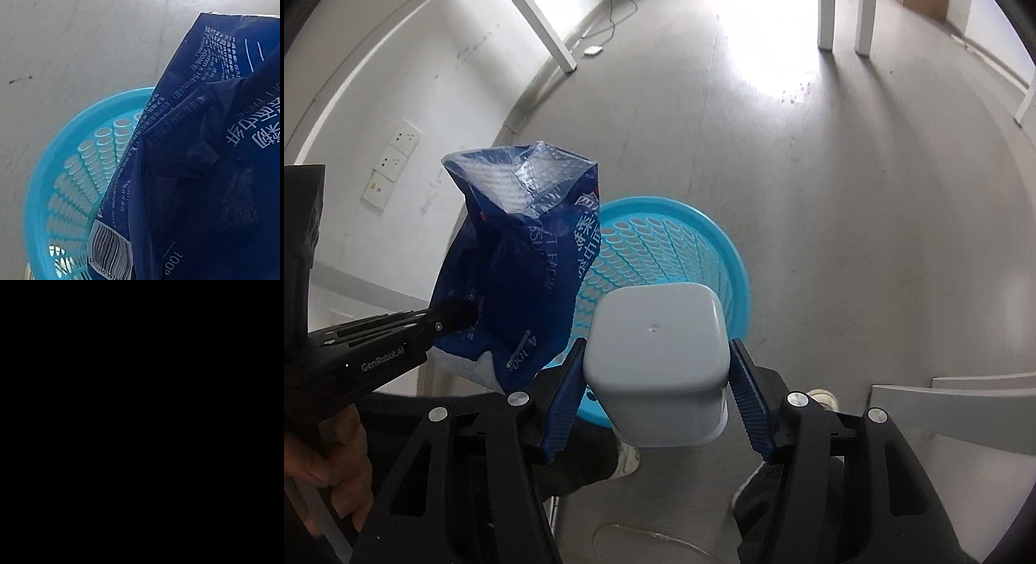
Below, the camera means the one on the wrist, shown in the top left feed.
- Of the empty blue tissue wrapper at [225, 178] and the light blue perforated waste basket at [65, 189], which has the smaller depth?
= empty blue tissue wrapper
- How far away from the viewer does the surface at [57, 59] sit, in inches? Leave out the unit.
= 24.0
- Quick one: depth of the surface at [36, 185], in inches? Leave out the unit.
= 11.2
